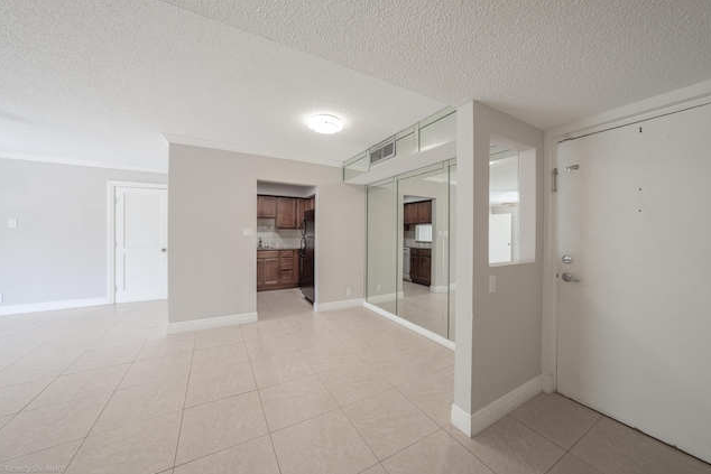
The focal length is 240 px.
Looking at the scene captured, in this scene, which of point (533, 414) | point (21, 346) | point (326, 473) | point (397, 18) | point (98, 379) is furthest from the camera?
point (21, 346)

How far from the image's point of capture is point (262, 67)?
174 centimetres

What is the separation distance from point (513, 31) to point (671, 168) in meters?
1.48

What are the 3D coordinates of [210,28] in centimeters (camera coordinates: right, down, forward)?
(-85, -122, 140)

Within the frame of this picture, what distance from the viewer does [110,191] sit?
14.3 feet

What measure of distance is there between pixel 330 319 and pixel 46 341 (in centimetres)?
348

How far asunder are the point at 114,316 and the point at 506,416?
5.35 metres

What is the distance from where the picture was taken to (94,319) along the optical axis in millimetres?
3641

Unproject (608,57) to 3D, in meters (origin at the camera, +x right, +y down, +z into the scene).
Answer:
(1.31, -0.93, 1.24)

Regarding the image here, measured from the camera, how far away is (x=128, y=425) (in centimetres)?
164

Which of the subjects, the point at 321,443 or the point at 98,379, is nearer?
the point at 321,443

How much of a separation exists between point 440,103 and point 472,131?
2.40 feet

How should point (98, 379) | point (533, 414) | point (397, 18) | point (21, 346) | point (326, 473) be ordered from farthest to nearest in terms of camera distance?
1. point (21, 346)
2. point (98, 379)
3. point (533, 414)
4. point (326, 473)
5. point (397, 18)

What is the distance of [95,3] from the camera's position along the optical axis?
126cm

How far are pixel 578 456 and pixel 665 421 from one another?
0.69 metres

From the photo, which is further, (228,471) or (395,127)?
(395,127)

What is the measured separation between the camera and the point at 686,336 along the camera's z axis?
4.86ft

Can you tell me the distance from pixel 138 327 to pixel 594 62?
5.31 meters

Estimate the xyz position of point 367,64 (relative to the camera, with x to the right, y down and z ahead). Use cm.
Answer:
(7, -94, 130)

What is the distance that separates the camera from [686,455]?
4.80ft

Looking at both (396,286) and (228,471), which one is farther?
(396,286)

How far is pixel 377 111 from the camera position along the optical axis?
2.33m

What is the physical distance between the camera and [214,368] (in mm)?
2367
